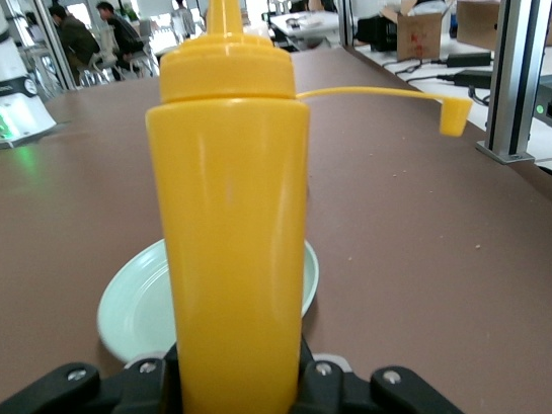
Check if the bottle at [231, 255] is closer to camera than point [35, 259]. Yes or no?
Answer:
yes
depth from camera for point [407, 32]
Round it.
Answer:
1.20 m
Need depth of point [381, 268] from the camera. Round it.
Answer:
0.38 m
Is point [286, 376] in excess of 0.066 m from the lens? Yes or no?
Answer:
yes
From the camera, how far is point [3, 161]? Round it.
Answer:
0.86 m
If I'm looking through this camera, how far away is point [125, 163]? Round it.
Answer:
0.73 m
